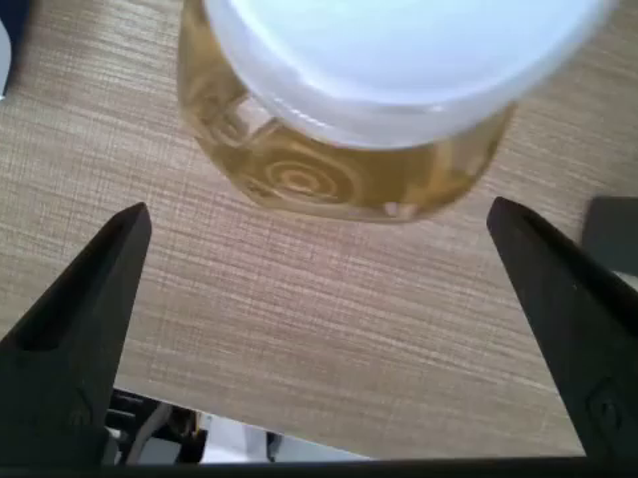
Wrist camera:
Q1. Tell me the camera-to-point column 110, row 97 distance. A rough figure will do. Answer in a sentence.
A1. The distance from the camera to point column 110, row 97 is 20 centimeters.

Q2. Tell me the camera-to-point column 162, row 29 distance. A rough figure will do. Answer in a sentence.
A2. The distance from the camera to point column 162, row 29 is 20 centimeters.

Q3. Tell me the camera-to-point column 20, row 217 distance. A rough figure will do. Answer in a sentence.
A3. The distance from the camera to point column 20, row 217 is 20 centimeters.

